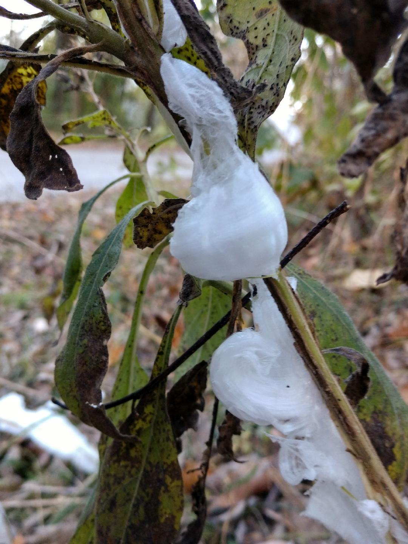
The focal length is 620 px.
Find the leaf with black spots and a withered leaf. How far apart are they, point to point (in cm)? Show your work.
Leaf with black spots: pixel (91, 337), depth ≈ 27.3 cm
Withered leaf: pixel (39, 140), depth ≈ 25.8 cm
Difference across the image ≈ 8.6 cm
Depth difference = 27.3 − 25.8 = 1.5 cm
Straight-line distance = √(difference across the image² + depth difference²) = √(8.6² + 1.5²) = 8.7 cm
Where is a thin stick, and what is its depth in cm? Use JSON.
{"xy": [218, 322], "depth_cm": 30.4}
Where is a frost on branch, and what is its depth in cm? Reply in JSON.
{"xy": [221, 188], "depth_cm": 23.6}
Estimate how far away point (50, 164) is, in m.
0.261
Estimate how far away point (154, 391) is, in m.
0.324
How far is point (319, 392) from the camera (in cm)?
25.9
